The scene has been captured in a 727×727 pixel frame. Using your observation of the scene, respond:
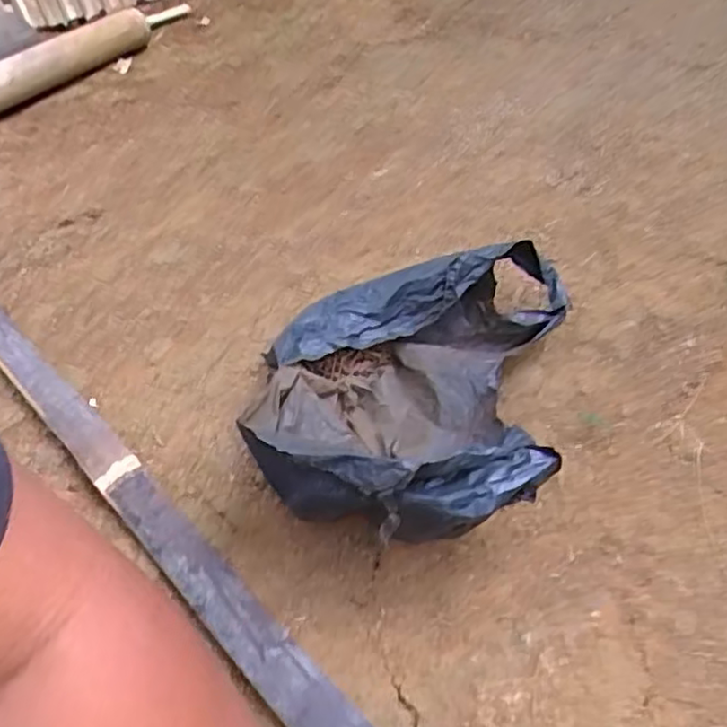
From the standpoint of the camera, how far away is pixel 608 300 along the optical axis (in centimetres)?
63.7

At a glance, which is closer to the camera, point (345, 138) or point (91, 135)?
point (345, 138)

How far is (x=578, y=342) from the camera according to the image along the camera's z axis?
1.986ft

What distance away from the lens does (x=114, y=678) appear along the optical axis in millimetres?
221

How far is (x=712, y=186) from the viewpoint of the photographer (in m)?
0.732

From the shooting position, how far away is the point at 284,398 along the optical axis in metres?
0.526

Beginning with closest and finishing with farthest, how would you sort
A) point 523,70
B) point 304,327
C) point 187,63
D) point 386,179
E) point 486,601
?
point 486,601
point 304,327
point 386,179
point 523,70
point 187,63

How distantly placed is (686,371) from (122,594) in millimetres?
512

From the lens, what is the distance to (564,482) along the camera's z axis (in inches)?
20.92

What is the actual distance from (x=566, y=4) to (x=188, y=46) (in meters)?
0.657

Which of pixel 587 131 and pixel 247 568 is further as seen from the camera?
pixel 587 131

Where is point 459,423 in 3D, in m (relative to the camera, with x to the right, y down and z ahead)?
(0.075, 0.047, 0.535)

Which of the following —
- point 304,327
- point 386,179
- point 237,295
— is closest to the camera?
point 304,327

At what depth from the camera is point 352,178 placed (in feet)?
2.746

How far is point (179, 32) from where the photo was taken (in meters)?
1.282

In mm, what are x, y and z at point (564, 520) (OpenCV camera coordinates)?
(148, 116, 507)

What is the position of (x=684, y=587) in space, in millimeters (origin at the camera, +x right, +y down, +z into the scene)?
(218, 152, 466)

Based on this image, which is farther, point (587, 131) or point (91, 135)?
point (91, 135)

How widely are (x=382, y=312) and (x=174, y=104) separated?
641 mm

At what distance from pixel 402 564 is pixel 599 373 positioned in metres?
0.238

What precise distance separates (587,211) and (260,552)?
1.617 ft

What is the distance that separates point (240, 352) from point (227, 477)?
0.140m

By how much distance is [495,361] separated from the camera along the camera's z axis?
55.5cm
